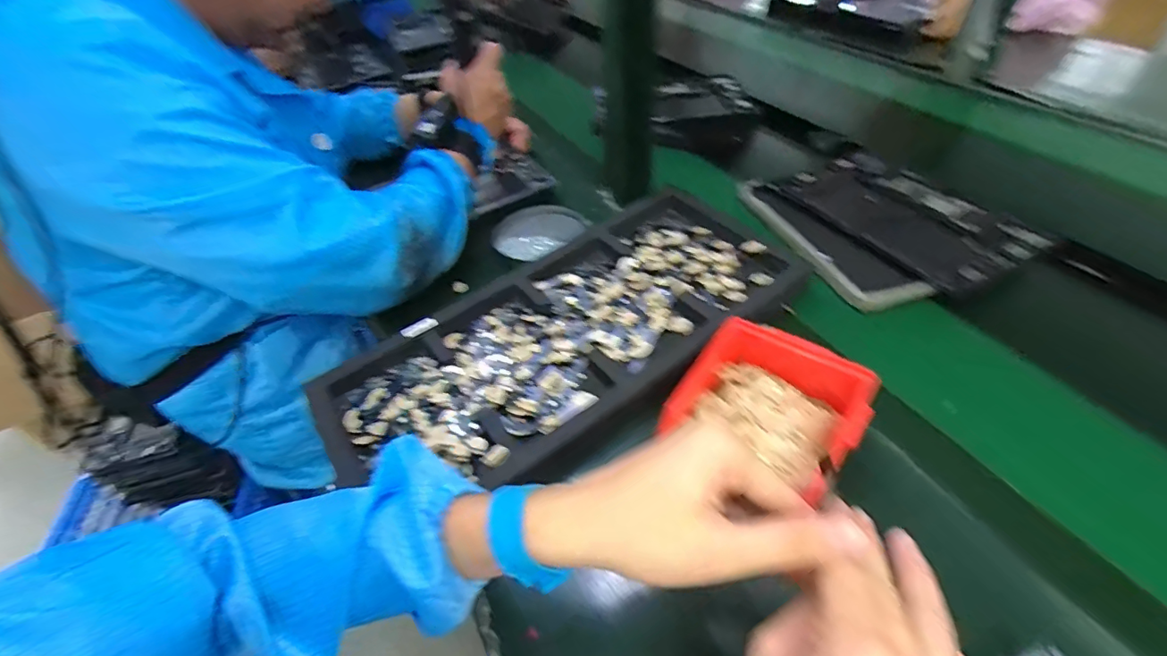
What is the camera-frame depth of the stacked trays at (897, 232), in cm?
60.3
